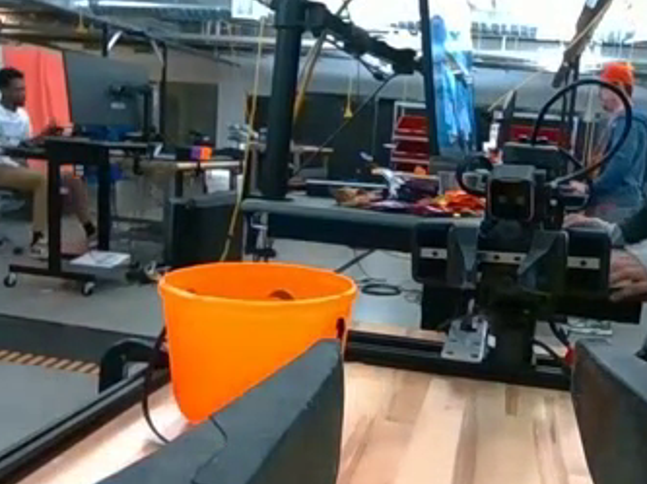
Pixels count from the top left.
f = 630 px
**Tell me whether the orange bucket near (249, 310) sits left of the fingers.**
yes

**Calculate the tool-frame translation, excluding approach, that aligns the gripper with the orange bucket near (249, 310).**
left 0.138 m and down 0.162 m

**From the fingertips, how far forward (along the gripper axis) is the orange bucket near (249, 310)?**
0.371 m

